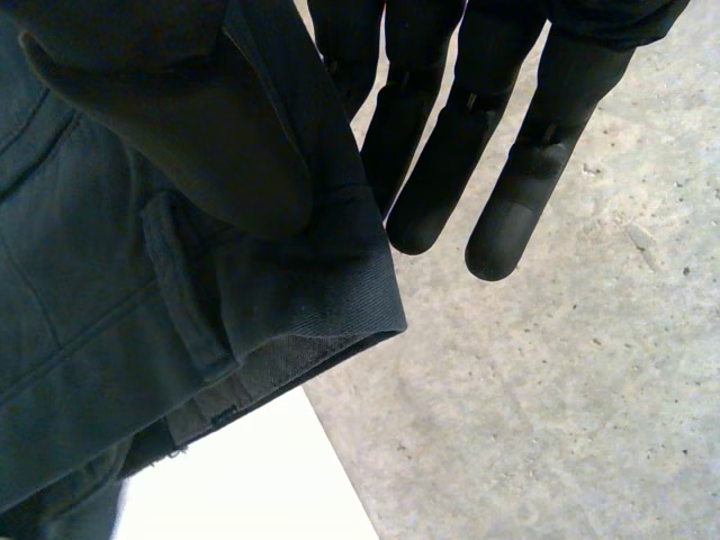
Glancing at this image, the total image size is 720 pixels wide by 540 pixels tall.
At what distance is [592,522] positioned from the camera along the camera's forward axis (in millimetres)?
629

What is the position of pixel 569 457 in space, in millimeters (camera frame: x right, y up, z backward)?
(312, -279, -641)

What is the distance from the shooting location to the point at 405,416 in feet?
2.337

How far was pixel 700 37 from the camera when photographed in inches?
24.23

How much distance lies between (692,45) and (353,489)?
2.749ft

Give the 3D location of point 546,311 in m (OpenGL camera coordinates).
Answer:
(0.283, -0.067, -0.659)

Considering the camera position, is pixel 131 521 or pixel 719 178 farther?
pixel 719 178

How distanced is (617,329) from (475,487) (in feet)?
1.044

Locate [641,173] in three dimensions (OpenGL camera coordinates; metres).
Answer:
(0.410, 0.133, -0.630)

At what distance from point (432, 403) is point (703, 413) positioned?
0.367 m

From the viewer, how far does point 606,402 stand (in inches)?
24.83

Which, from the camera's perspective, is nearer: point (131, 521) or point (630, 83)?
point (131, 521)

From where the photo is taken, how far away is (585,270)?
646mm

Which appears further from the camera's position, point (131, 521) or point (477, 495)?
point (477, 495)

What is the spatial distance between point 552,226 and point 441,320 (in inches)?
8.62

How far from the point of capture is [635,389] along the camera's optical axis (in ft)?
2.038

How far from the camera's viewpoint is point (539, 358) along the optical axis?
0.659 m

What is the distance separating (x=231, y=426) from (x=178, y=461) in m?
0.101

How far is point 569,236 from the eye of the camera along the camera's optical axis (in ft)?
2.146

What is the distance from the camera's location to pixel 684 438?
23.68 inches

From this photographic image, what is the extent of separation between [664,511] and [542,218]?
438 mm
